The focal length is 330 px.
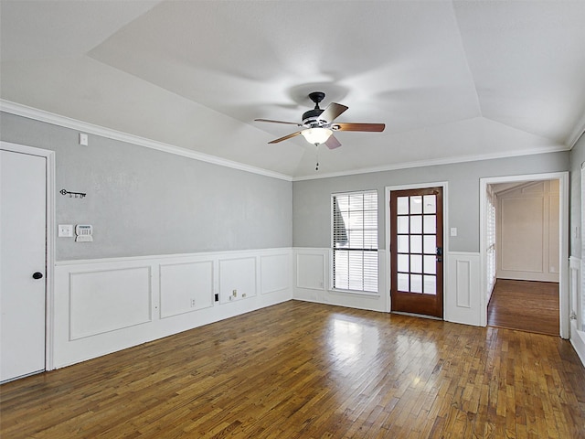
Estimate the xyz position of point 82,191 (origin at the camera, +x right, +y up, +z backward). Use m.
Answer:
(-2.27, 0.30, -3.54)

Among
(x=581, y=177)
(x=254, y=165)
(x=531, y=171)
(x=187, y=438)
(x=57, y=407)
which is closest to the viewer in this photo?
(x=187, y=438)

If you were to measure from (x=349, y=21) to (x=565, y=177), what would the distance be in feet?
12.8

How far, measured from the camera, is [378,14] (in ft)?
6.79

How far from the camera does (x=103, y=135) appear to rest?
3723 millimetres

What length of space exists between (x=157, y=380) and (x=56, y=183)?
2.21 metres

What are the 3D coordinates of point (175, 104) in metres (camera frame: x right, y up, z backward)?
(-1.30, 1.28, -3.65)

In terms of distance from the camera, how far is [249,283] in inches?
222

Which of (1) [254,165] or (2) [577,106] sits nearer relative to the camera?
(2) [577,106]

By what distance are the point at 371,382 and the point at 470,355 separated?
4.68ft

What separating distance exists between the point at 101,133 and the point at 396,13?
3.26 meters

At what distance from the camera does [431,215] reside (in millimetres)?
5223

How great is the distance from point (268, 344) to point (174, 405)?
1.56 m

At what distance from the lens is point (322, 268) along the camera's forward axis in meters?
6.32

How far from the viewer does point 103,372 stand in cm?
322

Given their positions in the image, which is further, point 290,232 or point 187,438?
point 290,232

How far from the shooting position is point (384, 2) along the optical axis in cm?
196

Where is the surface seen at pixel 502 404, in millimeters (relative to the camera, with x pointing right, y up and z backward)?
(1677, -1480, -2617)

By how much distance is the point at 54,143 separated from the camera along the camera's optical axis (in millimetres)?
3340

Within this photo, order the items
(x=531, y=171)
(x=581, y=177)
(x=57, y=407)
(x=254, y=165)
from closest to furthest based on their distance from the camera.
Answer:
(x=57, y=407) < (x=581, y=177) < (x=531, y=171) < (x=254, y=165)

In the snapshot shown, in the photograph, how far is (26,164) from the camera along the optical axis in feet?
10.3

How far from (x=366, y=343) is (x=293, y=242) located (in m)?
3.02

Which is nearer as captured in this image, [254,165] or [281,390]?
[281,390]
